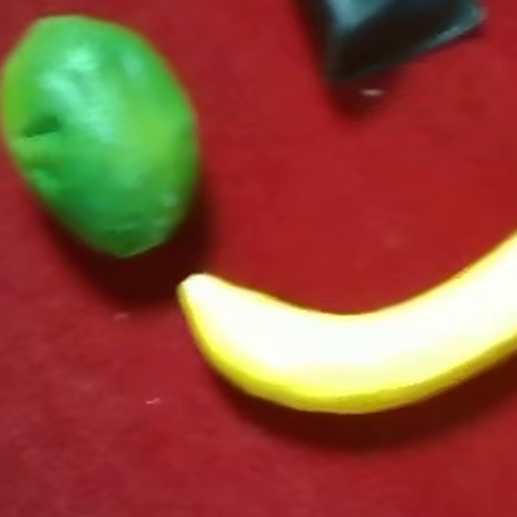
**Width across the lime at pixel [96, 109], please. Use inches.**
That'd be about 3 in.

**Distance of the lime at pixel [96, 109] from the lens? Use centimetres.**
Around 36 cm.

